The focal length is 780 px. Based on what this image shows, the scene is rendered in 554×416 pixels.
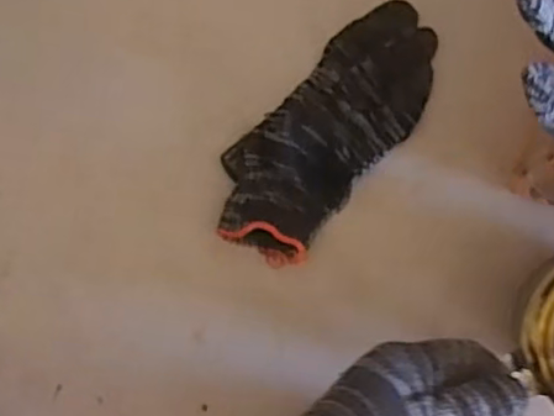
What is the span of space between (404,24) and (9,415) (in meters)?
0.36

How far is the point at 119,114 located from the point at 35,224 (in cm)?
9.3

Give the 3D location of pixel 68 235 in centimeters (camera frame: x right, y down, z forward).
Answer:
(-13.8, 1.8, 52.1)

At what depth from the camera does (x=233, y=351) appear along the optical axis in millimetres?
497

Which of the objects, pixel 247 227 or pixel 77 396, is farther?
pixel 77 396

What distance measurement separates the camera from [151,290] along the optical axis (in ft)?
1.68

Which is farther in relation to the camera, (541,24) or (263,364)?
(263,364)

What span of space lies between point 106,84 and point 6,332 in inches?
6.98

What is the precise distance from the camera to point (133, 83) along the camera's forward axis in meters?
0.52

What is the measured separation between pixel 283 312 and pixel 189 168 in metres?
0.11

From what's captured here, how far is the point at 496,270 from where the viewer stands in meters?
0.47

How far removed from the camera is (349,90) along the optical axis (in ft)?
1.55

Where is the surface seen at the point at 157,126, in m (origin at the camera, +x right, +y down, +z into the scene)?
(-0.078, -0.053, 0.515)

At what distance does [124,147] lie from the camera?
51.9cm

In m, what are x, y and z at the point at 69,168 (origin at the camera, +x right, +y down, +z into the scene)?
(-0.137, -0.026, 0.522)

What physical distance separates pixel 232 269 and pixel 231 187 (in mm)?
53

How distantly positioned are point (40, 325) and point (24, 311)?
1.4cm

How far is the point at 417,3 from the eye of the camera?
1.588 ft

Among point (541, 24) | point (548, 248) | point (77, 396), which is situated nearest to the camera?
point (541, 24)

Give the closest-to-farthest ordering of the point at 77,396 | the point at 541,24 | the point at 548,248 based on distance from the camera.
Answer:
the point at 541,24, the point at 548,248, the point at 77,396

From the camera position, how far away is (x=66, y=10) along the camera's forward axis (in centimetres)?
52.2

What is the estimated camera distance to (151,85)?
0.51 m
